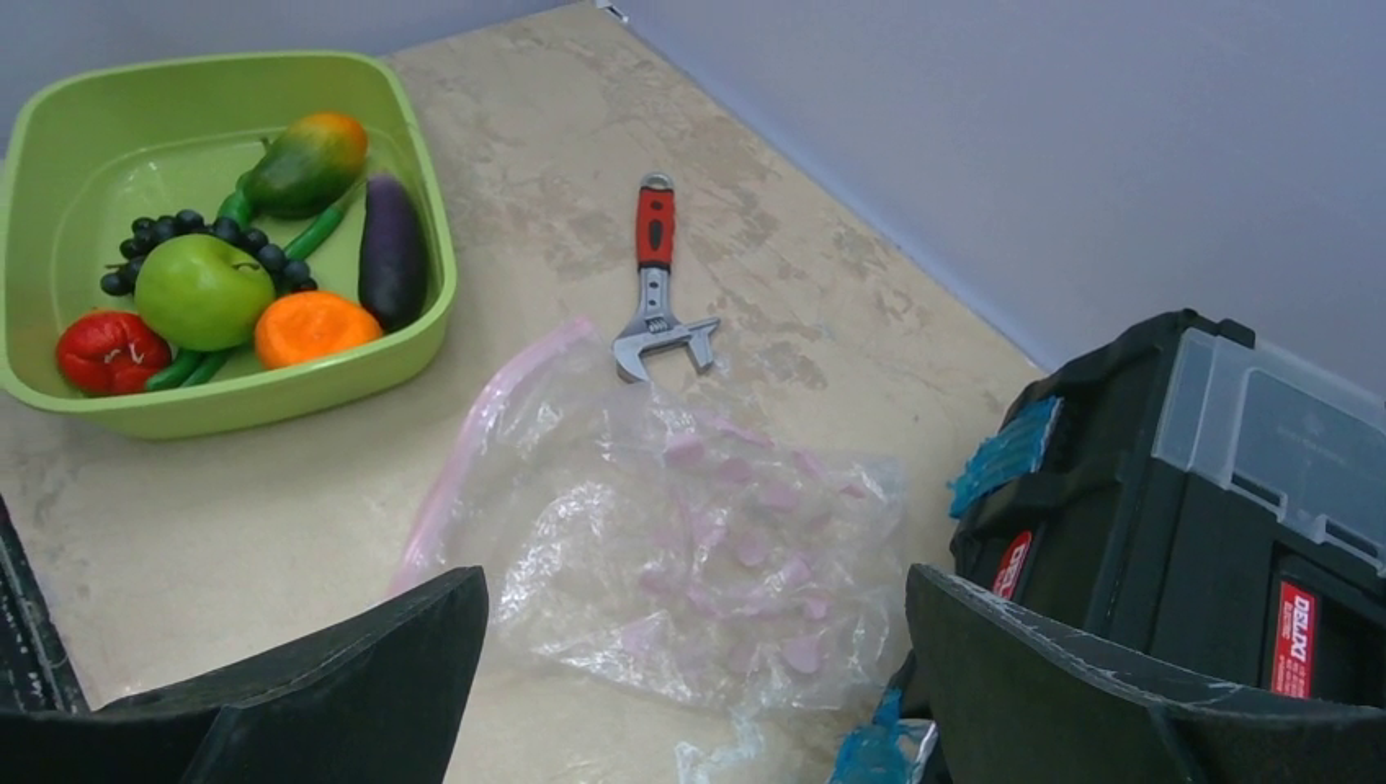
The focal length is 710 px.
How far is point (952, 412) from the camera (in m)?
0.602
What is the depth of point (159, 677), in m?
0.411
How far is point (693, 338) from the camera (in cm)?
59.0
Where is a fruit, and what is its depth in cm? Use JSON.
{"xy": [205, 293], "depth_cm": 46.3}
